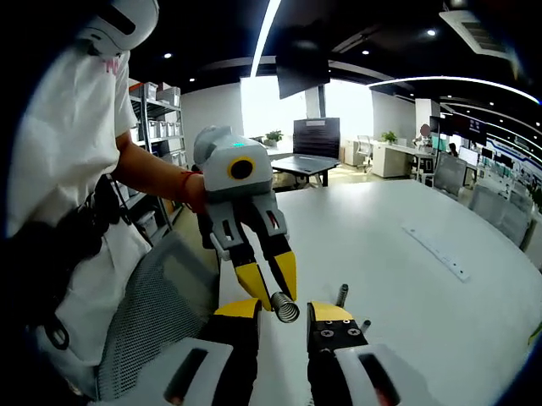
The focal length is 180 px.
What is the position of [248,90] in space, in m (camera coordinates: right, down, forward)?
(-0.700, -2.887, 3.362)

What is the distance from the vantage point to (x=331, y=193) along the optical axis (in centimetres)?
80.4

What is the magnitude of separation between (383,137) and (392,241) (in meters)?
4.323

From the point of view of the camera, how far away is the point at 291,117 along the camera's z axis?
3852 millimetres

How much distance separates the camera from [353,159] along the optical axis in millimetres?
4093

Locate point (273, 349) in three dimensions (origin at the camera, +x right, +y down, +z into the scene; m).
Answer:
(-0.008, 0.216, 0.233)

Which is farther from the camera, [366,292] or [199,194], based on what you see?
[366,292]

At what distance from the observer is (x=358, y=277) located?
35.5 cm

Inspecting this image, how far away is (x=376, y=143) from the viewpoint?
3474 millimetres

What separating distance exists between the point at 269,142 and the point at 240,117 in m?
1.302

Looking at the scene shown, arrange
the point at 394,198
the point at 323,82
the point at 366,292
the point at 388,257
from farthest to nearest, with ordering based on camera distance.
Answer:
the point at 394,198
the point at 323,82
the point at 388,257
the point at 366,292

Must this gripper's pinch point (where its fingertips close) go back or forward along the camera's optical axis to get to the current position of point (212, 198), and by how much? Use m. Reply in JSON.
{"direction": "forward", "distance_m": 0.062}

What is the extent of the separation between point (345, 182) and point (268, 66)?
3097 millimetres

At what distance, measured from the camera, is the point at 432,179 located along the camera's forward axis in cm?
177.2

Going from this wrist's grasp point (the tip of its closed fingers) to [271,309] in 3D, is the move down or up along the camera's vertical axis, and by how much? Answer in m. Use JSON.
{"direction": "down", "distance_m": 0.022}

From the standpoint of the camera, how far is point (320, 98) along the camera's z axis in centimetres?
85.1

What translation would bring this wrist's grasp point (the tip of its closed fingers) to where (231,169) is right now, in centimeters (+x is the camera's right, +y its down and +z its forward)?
(-5.1, -10.8, 4.3)

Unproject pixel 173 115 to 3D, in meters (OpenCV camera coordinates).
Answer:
(-1.996, -1.906, 2.568)

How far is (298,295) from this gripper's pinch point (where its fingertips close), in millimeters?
233

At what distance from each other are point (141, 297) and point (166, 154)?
309.9 centimetres

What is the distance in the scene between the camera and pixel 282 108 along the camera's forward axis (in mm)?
3714

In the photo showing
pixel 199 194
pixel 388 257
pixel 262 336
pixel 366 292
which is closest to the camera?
pixel 199 194

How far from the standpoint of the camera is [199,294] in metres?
0.327

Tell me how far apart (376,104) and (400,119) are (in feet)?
3.523

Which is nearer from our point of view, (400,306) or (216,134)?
(216,134)

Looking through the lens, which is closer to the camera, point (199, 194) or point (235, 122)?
point (199, 194)

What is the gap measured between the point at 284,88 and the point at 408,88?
5549 millimetres
